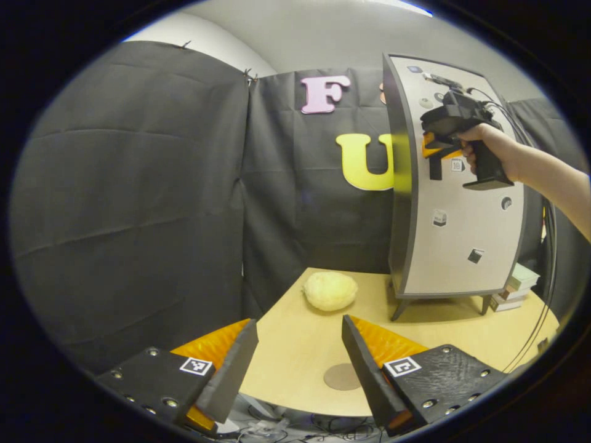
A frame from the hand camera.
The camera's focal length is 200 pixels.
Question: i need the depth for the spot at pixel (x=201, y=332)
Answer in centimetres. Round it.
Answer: 75 centimetres

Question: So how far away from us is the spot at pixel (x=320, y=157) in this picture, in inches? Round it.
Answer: 36 inches

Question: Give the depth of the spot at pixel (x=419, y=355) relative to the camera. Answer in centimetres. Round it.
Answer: 6 centimetres

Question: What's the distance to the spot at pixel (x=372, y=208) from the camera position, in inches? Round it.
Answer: 34 inches

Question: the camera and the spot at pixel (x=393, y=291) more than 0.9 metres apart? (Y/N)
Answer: N

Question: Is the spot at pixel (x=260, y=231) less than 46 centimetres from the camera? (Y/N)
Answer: N

